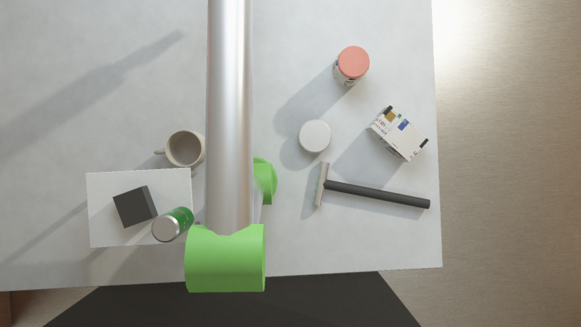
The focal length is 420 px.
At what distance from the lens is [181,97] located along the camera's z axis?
1068 mm

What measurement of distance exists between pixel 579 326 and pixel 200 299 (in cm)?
179.1

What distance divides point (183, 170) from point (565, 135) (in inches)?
73.74

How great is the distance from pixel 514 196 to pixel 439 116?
52.3 cm

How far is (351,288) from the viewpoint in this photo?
1738mm

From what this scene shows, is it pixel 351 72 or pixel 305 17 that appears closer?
pixel 351 72

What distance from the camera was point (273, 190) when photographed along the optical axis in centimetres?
104.1

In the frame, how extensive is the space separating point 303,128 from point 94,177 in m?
0.49

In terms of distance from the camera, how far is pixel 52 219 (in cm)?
107.1

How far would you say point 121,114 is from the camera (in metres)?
1.07

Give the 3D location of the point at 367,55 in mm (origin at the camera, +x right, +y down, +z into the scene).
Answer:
(177, -248, 966)

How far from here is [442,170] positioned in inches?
77.69

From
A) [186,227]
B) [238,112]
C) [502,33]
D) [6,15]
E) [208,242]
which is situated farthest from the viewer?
[502,33]

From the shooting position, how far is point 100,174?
0.92 meters

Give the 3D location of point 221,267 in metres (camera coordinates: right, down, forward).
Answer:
(-0.090, 0.136, 0.551)

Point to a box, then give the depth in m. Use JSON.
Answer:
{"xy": [135, 206], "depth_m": 0.886}

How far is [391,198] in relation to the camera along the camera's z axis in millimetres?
1054

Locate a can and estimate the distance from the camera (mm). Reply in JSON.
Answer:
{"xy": [172, 224], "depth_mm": 791}
